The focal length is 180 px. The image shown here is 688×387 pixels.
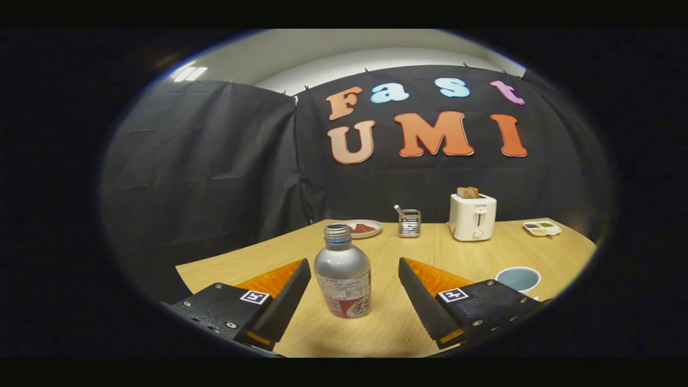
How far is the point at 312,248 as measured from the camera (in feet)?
1.777

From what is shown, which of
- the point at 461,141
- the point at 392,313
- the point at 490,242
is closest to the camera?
the point at 392,313

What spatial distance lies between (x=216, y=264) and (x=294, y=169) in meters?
0.843

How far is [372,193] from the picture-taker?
92.7 centimetres

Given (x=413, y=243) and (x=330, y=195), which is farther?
(x=330, y=195)

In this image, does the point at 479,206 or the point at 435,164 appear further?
the point at 435,164

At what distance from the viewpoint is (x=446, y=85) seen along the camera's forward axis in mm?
593

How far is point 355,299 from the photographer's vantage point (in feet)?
0.608

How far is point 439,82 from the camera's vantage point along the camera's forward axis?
1.982ft

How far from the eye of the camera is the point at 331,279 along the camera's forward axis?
177 millimetres

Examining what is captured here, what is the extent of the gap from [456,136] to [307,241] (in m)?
0.829

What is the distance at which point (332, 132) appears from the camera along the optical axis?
0.972 m

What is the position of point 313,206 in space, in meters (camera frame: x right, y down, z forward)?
(-0.216, 0.039, 1.100)

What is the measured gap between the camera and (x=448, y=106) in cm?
62.8

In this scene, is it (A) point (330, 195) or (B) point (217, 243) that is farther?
(A) point (330, 195)

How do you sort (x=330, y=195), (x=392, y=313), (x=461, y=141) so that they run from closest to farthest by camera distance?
(x=392, y=313) < (x=461, y=141) < (x=330, y=195)

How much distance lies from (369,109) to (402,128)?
0.230 m

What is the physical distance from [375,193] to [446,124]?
55.0cm

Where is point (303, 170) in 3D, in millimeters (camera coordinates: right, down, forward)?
(-284, -224, 1104)

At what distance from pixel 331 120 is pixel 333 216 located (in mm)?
686

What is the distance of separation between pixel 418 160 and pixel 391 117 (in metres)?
0.292

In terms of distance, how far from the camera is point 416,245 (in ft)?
1.538

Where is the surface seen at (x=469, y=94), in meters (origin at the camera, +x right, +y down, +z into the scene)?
(0.610, -0.606, 0.547)
